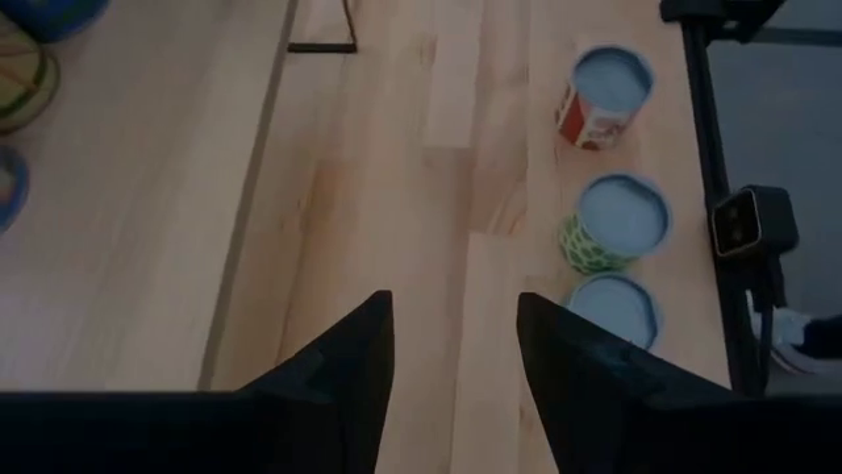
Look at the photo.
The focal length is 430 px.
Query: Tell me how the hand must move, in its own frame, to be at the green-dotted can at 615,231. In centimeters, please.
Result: Right 12.2cm, down 3.9cm, forward 18.3cm
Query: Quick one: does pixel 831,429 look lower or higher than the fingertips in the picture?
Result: Lower
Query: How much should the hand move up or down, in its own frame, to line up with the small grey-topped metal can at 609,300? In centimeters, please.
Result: Down 8.7cm
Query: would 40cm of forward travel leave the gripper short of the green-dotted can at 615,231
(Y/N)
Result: N
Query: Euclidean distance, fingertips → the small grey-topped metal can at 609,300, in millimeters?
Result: 227mm
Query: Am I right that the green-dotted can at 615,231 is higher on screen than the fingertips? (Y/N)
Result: Y
